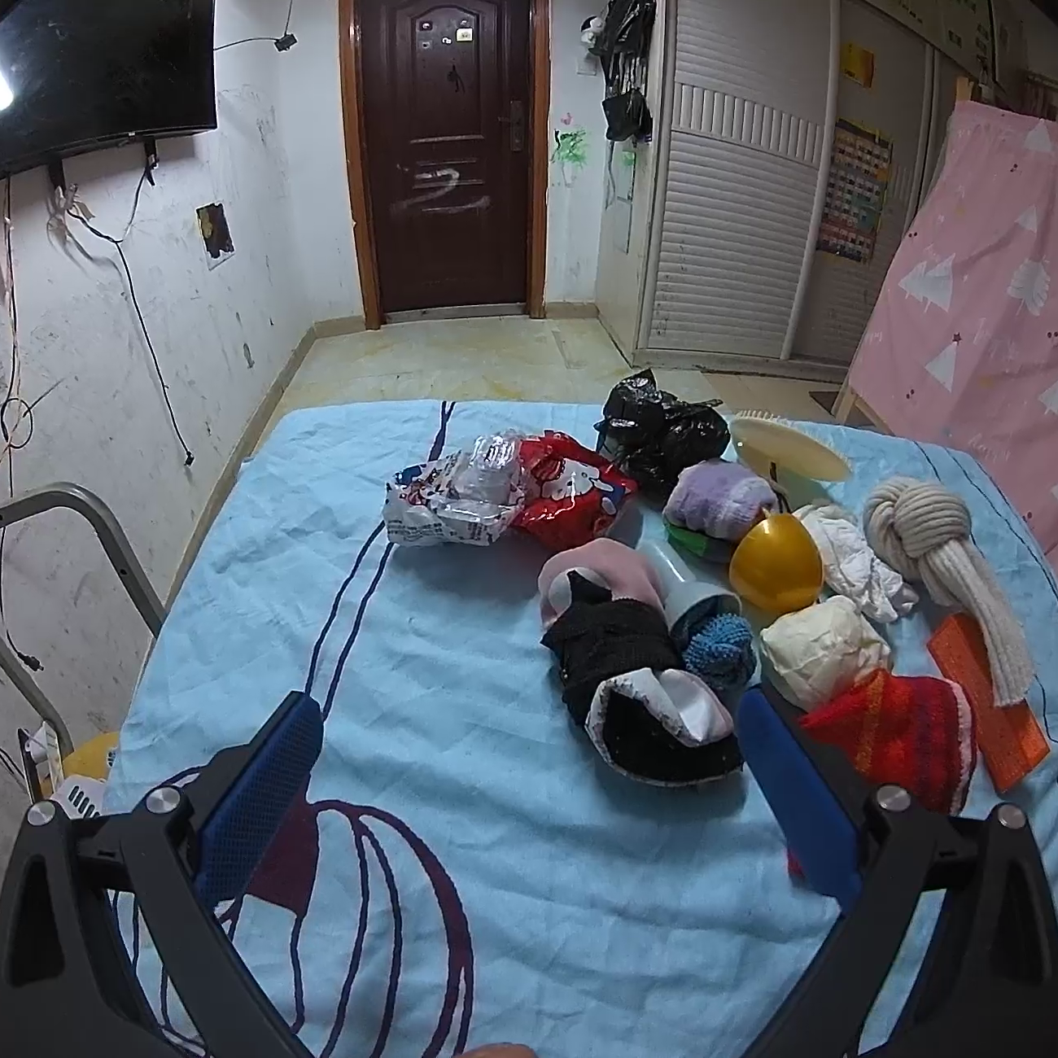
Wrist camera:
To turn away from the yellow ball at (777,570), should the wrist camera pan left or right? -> left
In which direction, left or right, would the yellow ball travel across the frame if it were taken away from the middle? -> right
